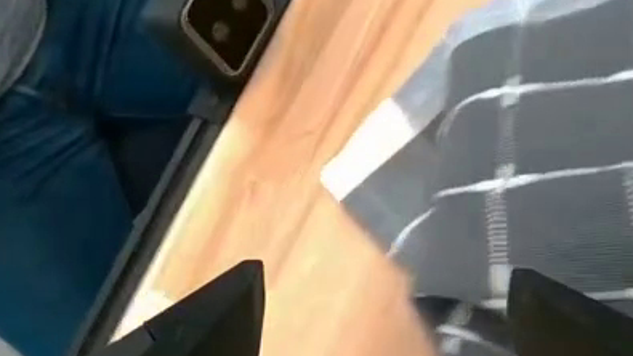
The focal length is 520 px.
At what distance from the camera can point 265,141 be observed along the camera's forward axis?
24.6cm

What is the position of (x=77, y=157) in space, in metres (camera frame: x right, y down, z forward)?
(-0.315, -0.026, 0.703)

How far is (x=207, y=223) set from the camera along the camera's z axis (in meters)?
0.239

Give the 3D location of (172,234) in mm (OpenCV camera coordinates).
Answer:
(-67, 27, 244)

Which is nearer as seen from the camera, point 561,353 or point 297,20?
point 561,353

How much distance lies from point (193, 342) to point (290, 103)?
0.190m

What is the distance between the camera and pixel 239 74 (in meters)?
0.255

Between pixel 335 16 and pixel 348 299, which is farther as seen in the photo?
pixel 335 16

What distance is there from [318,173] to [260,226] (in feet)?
0.112

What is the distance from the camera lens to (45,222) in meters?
0.656

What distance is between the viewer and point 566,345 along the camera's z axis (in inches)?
3.19

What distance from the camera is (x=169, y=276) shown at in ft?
0.771

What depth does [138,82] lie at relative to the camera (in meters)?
0.694

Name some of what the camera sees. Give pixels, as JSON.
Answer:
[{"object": "towel", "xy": [596, 146]}]

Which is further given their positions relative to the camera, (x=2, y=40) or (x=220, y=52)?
(x=2, y=40)

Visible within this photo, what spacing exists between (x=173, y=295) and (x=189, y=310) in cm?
15.8

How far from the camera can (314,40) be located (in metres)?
0.262

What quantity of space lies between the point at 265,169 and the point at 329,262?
0.186 feet
